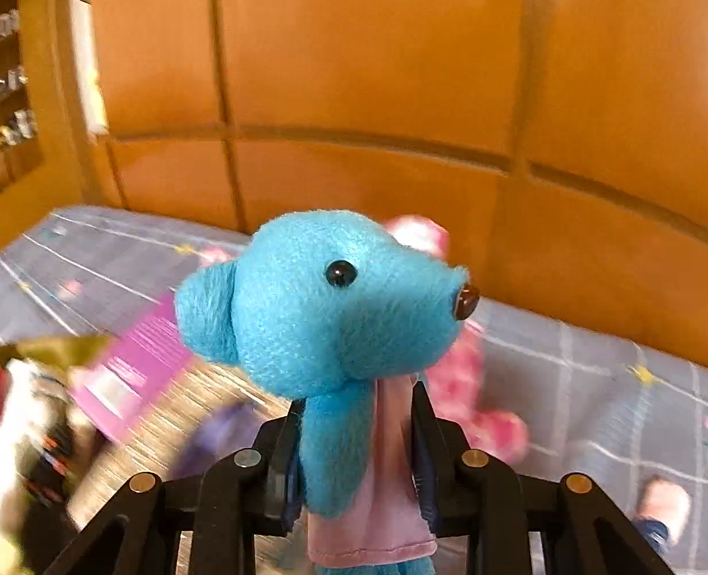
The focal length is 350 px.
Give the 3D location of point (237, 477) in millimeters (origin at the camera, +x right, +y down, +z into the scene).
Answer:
(-27, 43, 68)

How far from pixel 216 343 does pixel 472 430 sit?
8.04 inches

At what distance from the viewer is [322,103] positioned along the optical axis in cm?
35.4

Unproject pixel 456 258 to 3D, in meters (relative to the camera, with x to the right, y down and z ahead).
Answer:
(0.120, -0.034, 0.402)

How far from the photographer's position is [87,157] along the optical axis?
64.4 centimetres

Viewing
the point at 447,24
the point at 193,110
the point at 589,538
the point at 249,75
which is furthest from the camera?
the point at 193,110

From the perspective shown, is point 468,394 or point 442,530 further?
point 468,394

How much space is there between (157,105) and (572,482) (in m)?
0.64

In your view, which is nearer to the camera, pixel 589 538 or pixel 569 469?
pixel 589 538

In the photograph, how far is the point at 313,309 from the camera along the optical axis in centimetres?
7.4

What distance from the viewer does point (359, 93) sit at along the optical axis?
12.99 inches

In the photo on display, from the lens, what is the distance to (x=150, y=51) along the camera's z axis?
0.39 m

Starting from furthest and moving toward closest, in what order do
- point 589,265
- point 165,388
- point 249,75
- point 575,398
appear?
point 249,75 → point 589,265 → point 575,398 → point 165,388

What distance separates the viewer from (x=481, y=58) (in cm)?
25.7

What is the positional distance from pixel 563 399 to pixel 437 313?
0.940 ft

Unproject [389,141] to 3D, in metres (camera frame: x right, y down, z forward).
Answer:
(0.037, -0.156, 0.353)

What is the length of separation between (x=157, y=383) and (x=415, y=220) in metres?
0.20

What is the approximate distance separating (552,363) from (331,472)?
0.31 meters

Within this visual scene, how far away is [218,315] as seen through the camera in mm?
80

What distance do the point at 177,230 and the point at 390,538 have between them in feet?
1.84

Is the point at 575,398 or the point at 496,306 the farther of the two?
the point at 496,306

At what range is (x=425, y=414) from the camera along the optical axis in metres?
0.09

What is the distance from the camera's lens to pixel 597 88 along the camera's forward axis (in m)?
0.22
